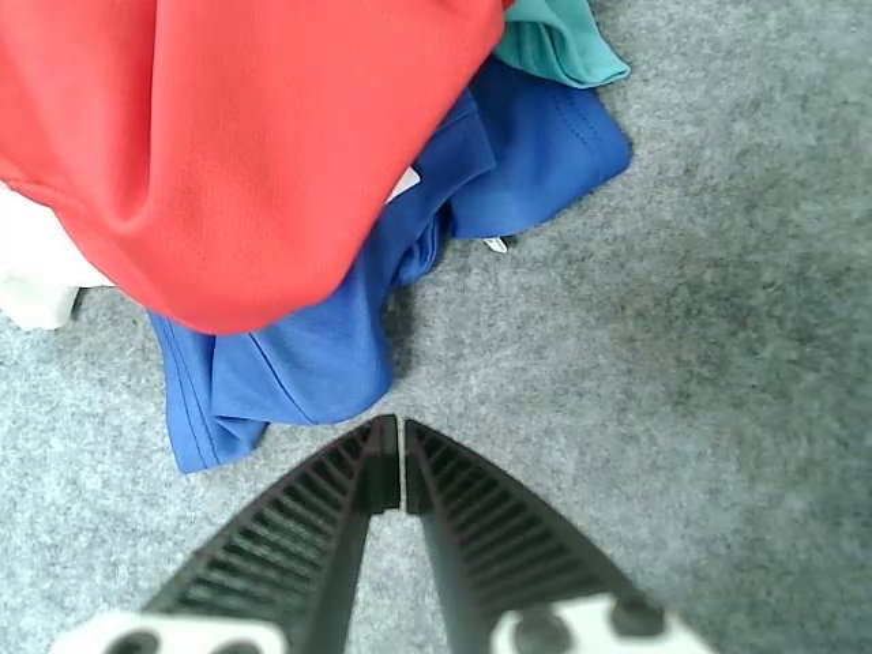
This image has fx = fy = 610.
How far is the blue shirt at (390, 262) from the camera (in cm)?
24.4
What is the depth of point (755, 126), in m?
0.231
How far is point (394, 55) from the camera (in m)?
0.132
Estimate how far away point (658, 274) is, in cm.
23.4
